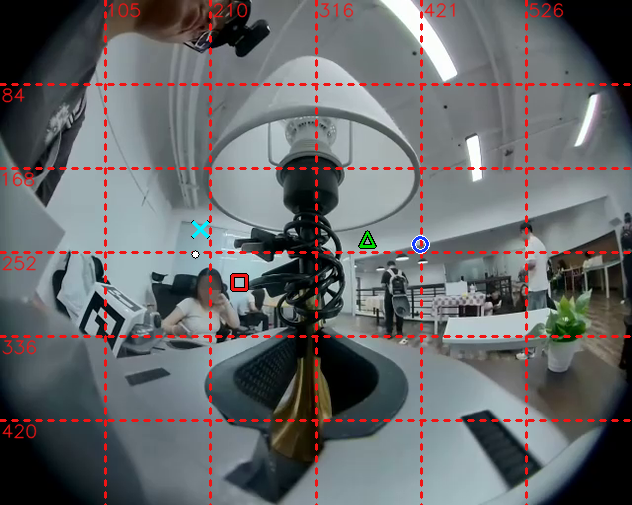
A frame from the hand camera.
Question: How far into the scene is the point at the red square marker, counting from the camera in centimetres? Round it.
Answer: 301 centimetres

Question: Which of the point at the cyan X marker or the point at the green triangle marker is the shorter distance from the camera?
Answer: The point at the cyan X marker

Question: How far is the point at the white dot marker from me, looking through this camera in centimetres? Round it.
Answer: 260 centimetres

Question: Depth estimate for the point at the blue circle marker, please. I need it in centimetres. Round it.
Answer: 364 centimetres

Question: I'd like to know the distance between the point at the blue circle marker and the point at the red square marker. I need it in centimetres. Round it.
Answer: 468 centimetres

